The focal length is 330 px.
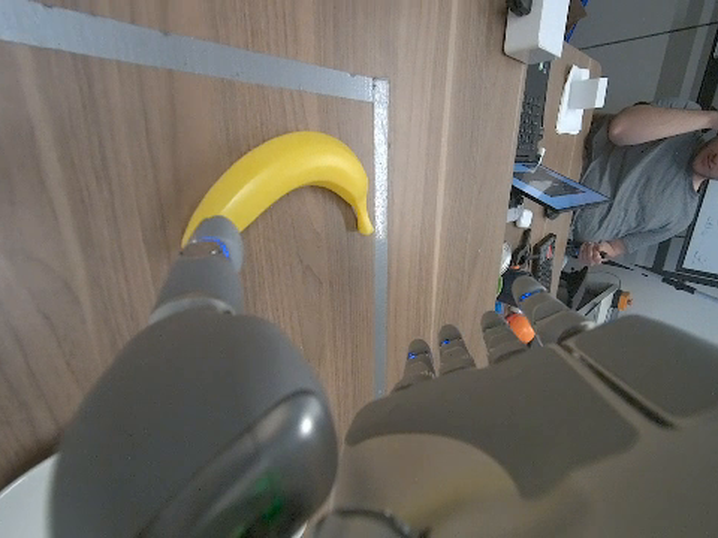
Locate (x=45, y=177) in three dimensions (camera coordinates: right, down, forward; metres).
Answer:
(-0.171, -0.046, 0.195)

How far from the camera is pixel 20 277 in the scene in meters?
0.197

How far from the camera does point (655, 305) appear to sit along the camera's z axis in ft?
5.864

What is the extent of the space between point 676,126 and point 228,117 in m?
1.388

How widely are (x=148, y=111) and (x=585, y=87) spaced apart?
1064 mm

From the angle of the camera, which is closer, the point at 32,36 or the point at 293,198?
the point at 32,36

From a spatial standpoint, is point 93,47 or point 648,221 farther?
point 648,221

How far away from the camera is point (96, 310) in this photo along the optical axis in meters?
0.220

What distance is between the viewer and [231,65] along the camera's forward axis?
0.239 meters

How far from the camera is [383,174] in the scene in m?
0.344

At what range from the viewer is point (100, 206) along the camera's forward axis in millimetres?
211

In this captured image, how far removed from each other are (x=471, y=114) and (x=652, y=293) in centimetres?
207.7

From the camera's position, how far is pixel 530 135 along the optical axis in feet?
2.615

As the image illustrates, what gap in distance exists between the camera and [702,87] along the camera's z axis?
4.354 feet

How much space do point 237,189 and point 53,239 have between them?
10.4cm

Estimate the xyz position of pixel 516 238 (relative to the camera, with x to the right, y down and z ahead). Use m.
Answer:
(0.440, -0.077, 0.898)

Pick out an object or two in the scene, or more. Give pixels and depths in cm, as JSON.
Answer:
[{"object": "toy banana", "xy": [283, 183], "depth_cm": 24.3}]

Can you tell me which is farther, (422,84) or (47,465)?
(422,84)
